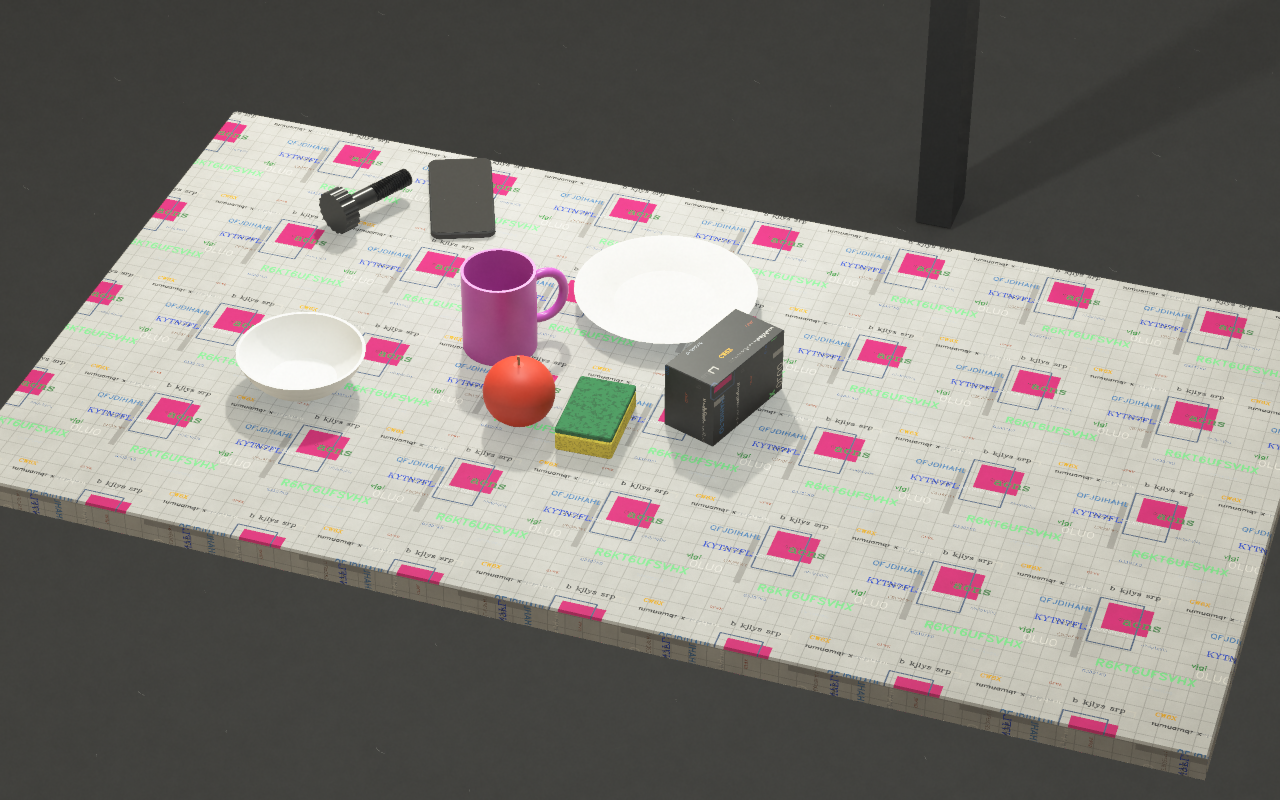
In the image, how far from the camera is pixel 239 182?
3634mm

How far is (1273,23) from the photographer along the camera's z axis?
563.6 centimetres

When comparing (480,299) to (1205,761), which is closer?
(1205,761)

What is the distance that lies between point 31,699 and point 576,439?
132.6 centimetres

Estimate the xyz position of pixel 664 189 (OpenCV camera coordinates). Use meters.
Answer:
(0.038, -0.330, 5.235)

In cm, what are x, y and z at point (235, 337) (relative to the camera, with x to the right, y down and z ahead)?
(-41.4, -6.4, 341.2)

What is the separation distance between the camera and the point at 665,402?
3.285m

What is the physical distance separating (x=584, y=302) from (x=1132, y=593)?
0.671 metres

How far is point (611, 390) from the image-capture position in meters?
3.301

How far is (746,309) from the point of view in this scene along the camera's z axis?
3423 millimetres

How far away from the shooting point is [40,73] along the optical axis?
18.013 feet

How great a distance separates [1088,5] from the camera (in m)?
5.679

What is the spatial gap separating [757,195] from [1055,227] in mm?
466

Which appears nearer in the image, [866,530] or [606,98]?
[866,530]

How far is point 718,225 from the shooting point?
3575 mm

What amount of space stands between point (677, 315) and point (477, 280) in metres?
0.213

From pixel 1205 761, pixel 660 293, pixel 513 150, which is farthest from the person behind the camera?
pixel 513 150
